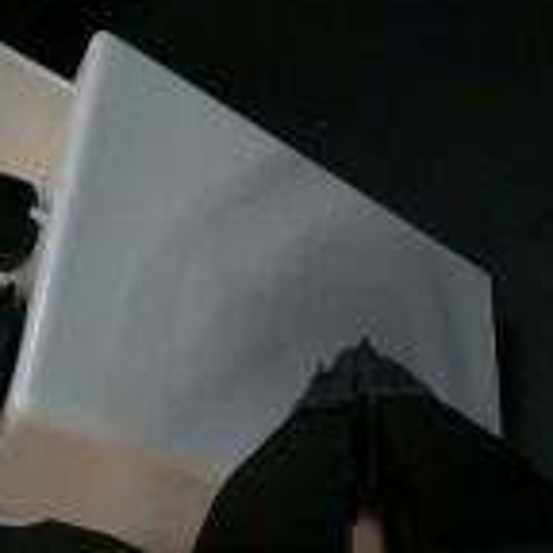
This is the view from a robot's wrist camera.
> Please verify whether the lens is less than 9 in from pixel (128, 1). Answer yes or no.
No
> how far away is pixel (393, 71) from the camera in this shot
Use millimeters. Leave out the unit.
294
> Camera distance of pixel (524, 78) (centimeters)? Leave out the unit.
26.1
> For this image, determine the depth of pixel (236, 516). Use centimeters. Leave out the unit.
8.2
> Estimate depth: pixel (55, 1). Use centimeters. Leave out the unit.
43.3
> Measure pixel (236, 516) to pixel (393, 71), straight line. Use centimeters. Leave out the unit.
24.3
